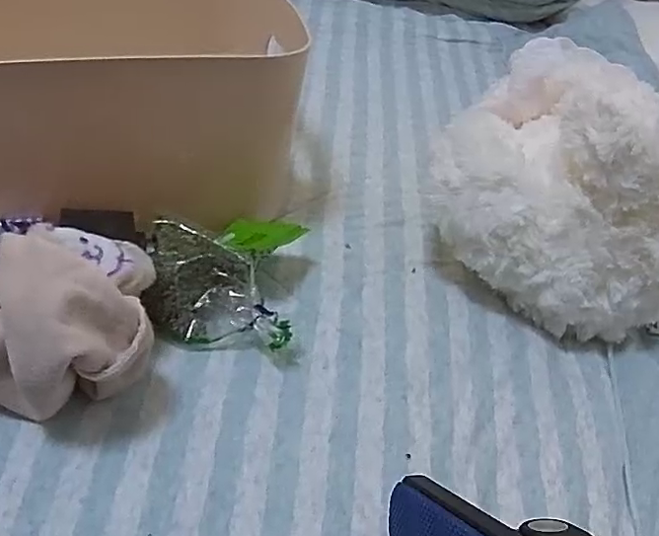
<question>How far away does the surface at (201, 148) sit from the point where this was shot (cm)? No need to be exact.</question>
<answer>38</answer>
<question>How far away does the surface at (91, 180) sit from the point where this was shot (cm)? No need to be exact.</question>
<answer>37</answer>
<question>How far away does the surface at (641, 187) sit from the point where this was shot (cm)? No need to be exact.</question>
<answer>36</answer>
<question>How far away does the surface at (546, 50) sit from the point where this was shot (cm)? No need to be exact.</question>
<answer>46</answer>
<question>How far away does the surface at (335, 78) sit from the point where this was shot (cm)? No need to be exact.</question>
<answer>64</answer>
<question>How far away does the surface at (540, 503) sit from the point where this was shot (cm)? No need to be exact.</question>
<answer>32</answer>
